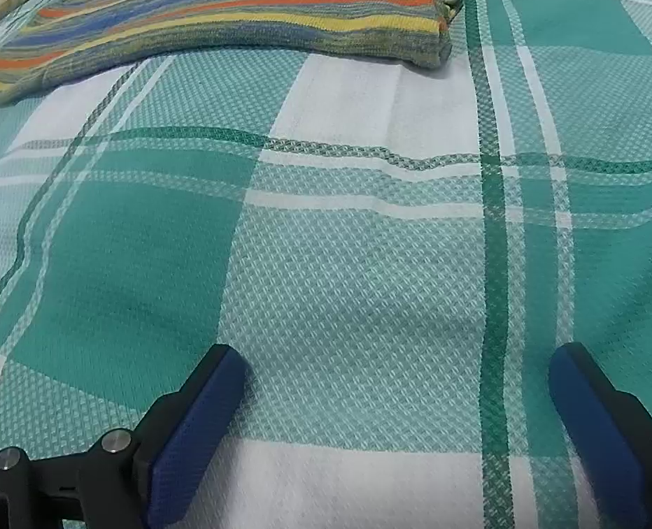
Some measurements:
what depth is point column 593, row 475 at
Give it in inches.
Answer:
2.5 in.
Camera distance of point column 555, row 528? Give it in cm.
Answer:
6.3 cm.
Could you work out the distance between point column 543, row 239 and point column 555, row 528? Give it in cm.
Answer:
6.9 cm.
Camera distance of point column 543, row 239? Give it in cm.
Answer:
9.7 cm.
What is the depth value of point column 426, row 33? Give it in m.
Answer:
0.150 m.
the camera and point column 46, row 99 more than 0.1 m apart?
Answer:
Yes.
